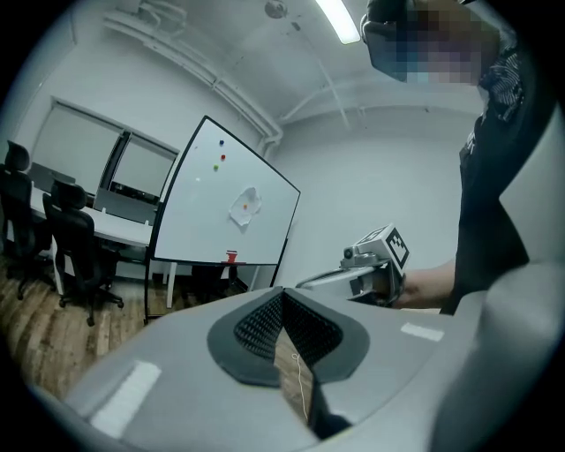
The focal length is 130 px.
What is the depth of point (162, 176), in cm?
141.8
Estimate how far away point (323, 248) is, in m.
1.667
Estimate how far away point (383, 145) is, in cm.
144.1
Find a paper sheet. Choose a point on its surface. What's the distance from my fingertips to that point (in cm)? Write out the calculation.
Where the fingertips would meet: pixel (292, 284), depth ≈ 11.0 cm
Paper sheet: pixel (244, 205), depth ≈ 98.6 cm
Forward = object depth - fingertip depth = 98.6 - 11.0 = 87.6 cm
Right of the fingertips ≈ -29.9 cm
Down from the fingertips ≈ -19.5 cm
Straight-line distance = sqrt(forward^2 + right^2 + down^2) = sqrt(87.6^2 + (-29.9)^2 + (-19.5)^2) = 94.6 cm
